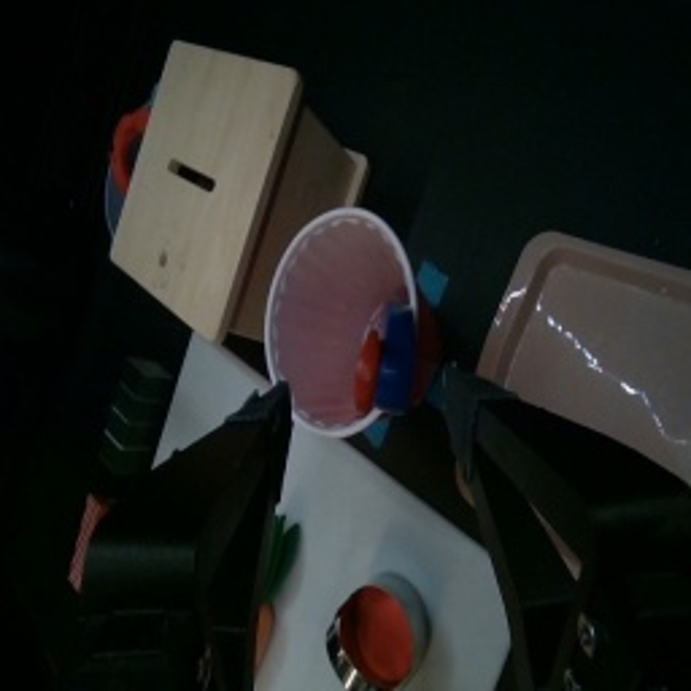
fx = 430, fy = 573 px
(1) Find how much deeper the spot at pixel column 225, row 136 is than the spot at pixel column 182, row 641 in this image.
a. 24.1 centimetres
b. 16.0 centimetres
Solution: a
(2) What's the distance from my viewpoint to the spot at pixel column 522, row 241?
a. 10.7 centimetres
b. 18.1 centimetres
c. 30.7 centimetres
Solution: c
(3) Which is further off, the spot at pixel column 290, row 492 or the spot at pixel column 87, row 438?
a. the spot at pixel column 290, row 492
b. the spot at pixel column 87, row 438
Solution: b
